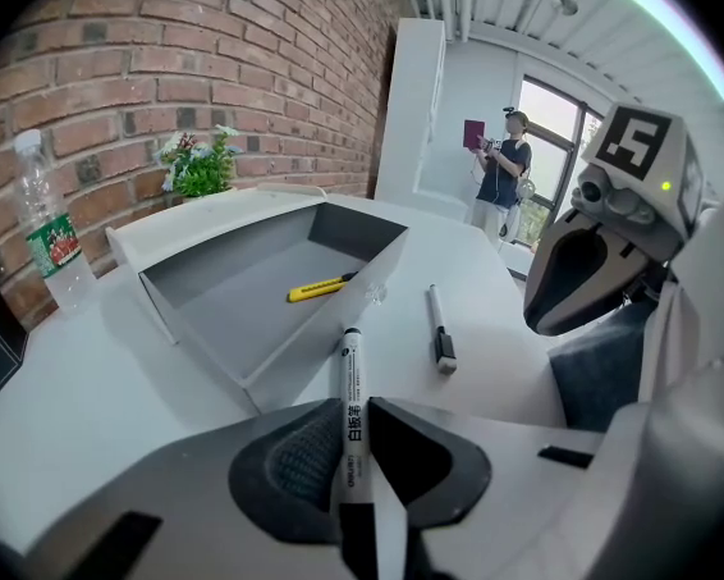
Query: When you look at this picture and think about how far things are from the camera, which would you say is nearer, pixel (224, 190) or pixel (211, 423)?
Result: Pixel (211, 423)
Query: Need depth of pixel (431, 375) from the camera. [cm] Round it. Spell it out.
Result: Thirteen centimetres
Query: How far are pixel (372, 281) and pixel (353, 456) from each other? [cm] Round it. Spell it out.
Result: Twelve centimetres
